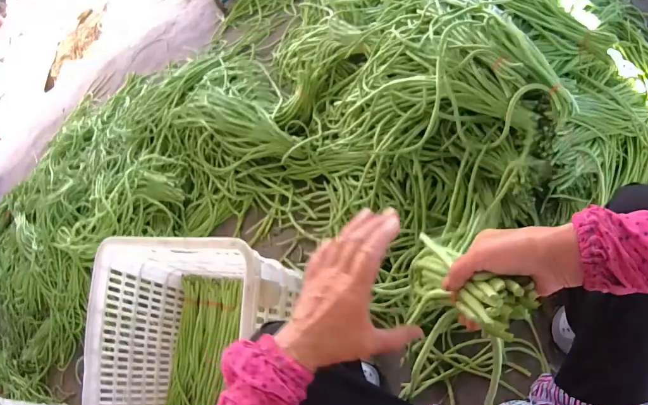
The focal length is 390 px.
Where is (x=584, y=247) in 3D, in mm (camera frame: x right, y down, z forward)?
(195, 37, 245)

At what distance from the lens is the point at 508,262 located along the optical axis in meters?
0.283

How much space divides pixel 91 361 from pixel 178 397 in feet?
0.827

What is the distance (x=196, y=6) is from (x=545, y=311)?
1812 mm

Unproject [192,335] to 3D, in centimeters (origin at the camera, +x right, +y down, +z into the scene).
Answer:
(-32.8, 33.1, 88.9)

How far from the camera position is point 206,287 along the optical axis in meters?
0.922

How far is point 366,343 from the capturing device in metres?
0.324

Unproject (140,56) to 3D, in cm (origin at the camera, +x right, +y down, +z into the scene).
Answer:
(-87.0, -66.3, 157.7)

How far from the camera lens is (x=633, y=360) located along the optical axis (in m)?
0.306

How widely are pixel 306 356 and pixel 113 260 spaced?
60.0 cm

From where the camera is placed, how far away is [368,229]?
1.130 feet

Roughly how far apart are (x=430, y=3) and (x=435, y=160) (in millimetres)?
348

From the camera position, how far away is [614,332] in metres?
0.308

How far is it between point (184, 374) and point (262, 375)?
679mm

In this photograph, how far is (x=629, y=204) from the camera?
356mm

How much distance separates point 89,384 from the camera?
641 millimetres

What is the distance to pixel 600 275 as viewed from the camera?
24.3cm
